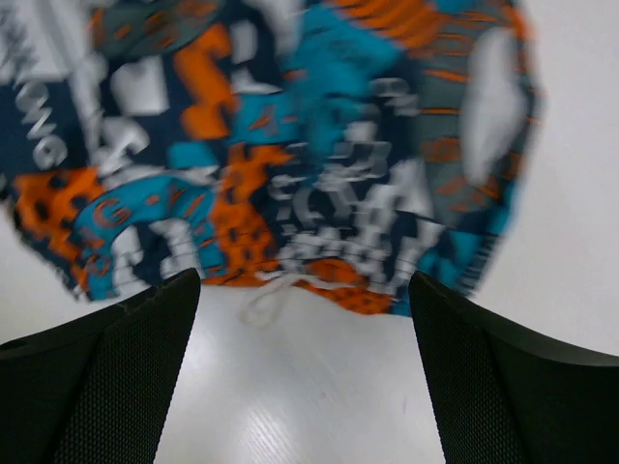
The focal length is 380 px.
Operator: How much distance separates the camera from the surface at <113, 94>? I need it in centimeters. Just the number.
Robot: 22.7
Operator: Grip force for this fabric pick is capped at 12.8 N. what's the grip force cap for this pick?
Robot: The grip force is capped at 12.8 N.
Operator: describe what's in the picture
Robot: A crumpled patterned fabric item with a pale looped cord lies on a white surface, with two dark gripper fingers at the bottom of the frame.
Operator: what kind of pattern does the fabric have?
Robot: It has a patchwork-style print of blocks filled with floral-looking and other motifs.
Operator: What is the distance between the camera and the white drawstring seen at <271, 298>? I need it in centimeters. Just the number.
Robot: 29.2
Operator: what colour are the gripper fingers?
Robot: black
